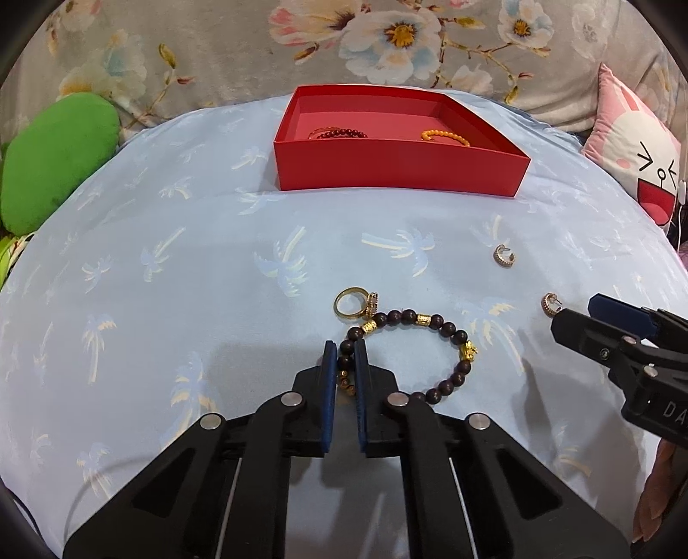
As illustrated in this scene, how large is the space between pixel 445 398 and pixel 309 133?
1.059ft

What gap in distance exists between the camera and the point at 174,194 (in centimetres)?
21.4

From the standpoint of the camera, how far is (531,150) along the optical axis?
1.138ft

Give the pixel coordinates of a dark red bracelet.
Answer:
(344, 133)

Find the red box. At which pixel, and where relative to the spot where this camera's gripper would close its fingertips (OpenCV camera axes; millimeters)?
(399, 171), offset (47, -125, 76)

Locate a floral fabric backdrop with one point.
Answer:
[344, 43]

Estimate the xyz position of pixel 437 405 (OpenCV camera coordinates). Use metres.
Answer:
(0.045, 0.061, 0.111)

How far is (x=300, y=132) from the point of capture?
302mm

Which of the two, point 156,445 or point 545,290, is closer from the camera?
point 156,445

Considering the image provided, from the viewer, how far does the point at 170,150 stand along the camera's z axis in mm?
291

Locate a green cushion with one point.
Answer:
(51, 163)

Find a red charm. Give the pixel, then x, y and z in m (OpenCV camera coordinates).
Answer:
(354, 302), at (0.006, 0.013, 0.147)

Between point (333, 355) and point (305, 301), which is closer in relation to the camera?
point (333, 355)

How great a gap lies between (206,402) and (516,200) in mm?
308

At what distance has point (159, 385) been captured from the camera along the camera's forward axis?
0.360 ft

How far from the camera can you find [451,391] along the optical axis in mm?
112

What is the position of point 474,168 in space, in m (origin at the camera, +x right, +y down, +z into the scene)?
(0.117, -0.100, 0.203)

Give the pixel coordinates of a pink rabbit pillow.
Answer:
(636, 150)

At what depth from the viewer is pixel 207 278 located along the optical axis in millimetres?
154

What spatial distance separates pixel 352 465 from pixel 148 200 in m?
0.291

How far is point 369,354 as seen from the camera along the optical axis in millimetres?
129

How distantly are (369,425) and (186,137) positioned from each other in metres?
0.435

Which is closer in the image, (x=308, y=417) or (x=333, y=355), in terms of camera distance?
(x=308, y=417)
